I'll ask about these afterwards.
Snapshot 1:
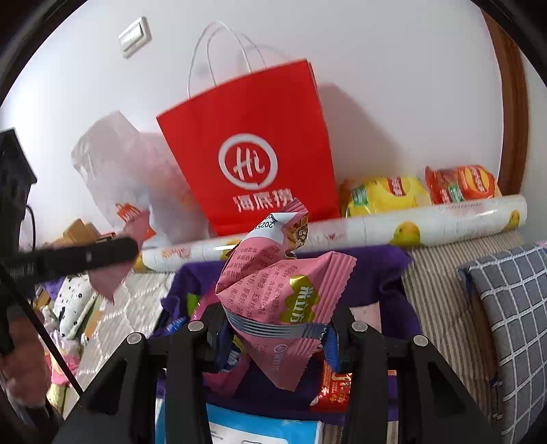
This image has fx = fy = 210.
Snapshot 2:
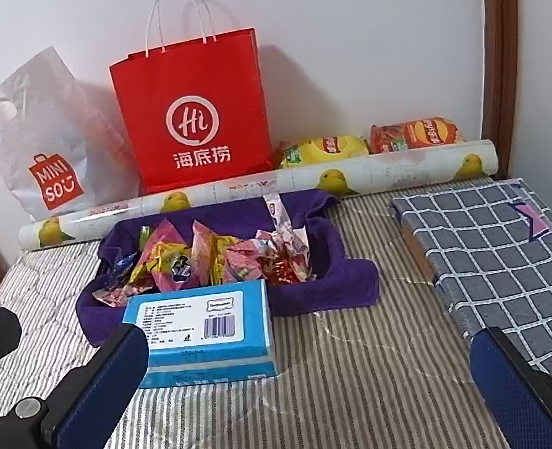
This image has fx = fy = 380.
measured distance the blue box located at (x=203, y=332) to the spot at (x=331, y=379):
131 mm
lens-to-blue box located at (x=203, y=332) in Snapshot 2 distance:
345 mm
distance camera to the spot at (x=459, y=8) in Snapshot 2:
589 mm
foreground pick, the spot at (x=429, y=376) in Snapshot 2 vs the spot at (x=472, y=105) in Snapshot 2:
The spot at (x=429, y=376) in Snapshot 2
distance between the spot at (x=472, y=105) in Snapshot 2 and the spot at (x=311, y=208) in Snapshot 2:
459 mm
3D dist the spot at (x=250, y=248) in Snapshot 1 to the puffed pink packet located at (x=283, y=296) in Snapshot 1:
28 mm
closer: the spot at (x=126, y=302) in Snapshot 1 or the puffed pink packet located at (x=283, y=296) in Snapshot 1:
The puffed pink packet located at (x=283, y=296) in Snapshot 1
